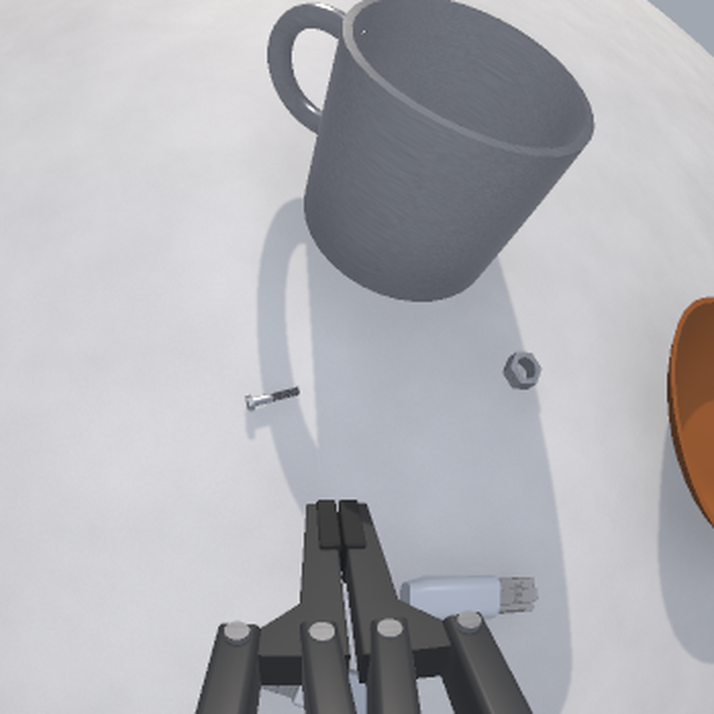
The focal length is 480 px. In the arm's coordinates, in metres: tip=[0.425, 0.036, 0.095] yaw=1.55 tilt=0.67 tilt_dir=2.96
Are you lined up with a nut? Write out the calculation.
Nut: pixel (527, 366)
Going straight down, the gripper lands at: (320, 522)
Error right in the picture ~ 0.083 m
Error up in the picture ~ 0.055 m
Picture right, in the arm's axes = (cos(yaw), sin(yaw)) = (cos(1.55), sin(1.55)) = (0.021, 1.000)
Picture up, in the arm's axes = (-sin(yaw), cos(yaw)) = (-1.000, 0.021)
Move = error right * picture right + error up * picture up = 0.083 * (0.021, 1.000) + 0.055 * (-1.000, 0.021) = (-0.053, 0.084) m
New position = tip + move = (0.425, 0.036) + (-0.053, 0.084) = (0.372, 0.120) m
Distance to move = sqrt((-0.053)**2 + 0.084**2) = 0.099 m
Lined up (within 0.02 m)? 0.099 >= 0.02, so no
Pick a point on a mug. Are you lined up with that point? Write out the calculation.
Mug: pixel (413, 166)
Going straight down, the gripper lands at: (320, 522)
Error right in the picture ~ 0.016 m
Error up in the picture ~ 0.086 m
Picture right, in the arm's axes = (cos(yaw), sin(yaw)) = (cos(1.55), sin(1.55)) = (0.021, 1.000)
Picture up, in the arm's axes = (-sin(yaw), cos(yaw)) = (-1.000, 0.021)
Move = error right * picture right + error up * picture up = 0.016 * (0.021, 1.000) + 0.086 * (-1.000, 0.021) = (-0.086, 0.018) m
New position = tip + move = (0.425, 0.036) + (-0.086, 0.018) = (0.339, 0.054) m
Distance to move = sqrt((-0.086)**2 + 0.018**2) = 0.088 m
Lined up (within 0.02 m)? 0.088 >= 0.02, so no
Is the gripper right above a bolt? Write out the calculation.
Bolt: pixel (270, 398)
Going straight down, the gripper lands at: (320, 522)
Error right in the picture ~ -0.017 m
Error up in the picture ~ 0.039 m
Picture right, in the arm's axes = (cos(yaw), sin(yaw)) = (cos(1.55), sin(1.55)) = (0.021, 1.000)
Picture up, in the arm's axes = (-sin(yaw), cos(yaw)) = (-1.000, 0.021)
Move = error right * picture right + error up * picture up = -0.017 * (0.021, 1.000) + 0.039 * (-1.000, 0.021) = (-0.039, -0.016) m
New position = tip + move = (0.425, 0.036) + (-0.039, -0.016) = (0.386, 0.020) m
Distance to move = sqrt((-0.039)**2 + (-0.016)**2) = 0.042 m
Lined up (within 0.02 m)? 0.042 >= 0.02, so no
